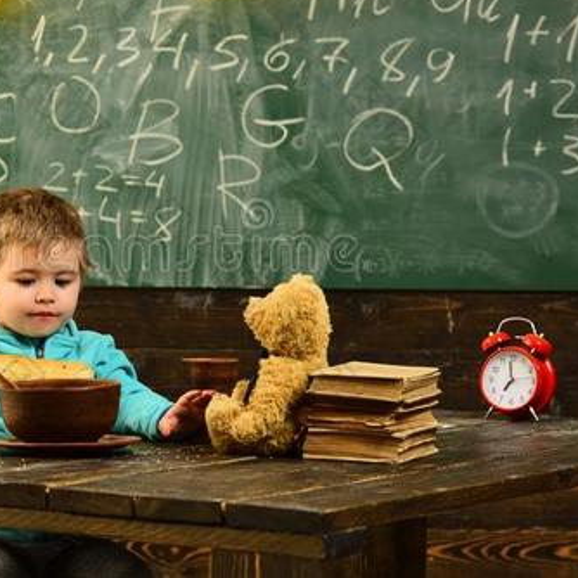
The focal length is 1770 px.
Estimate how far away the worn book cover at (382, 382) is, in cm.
254.5
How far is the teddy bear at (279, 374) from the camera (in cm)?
259.0
